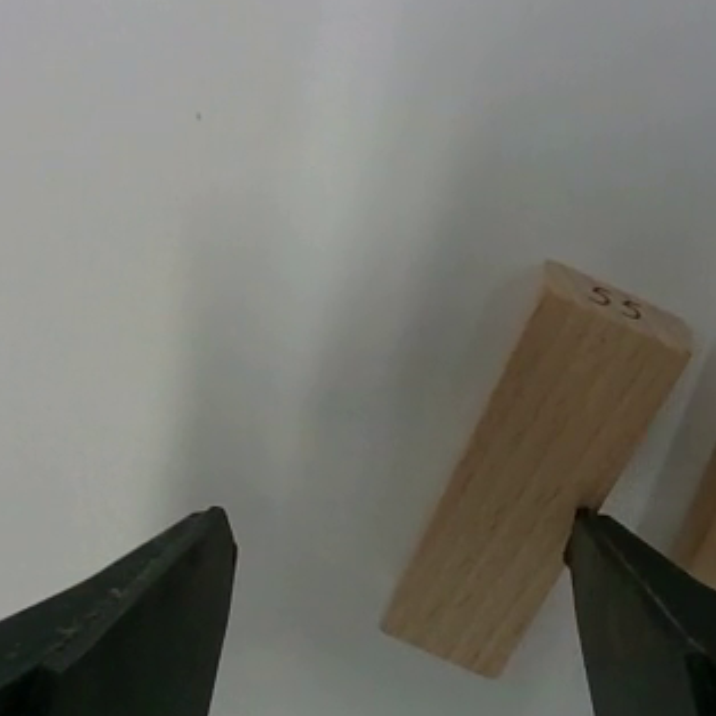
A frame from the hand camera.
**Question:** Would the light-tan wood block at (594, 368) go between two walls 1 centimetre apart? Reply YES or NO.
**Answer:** NO.

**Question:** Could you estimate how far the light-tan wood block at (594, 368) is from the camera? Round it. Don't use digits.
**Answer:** Thirteen centimetres.

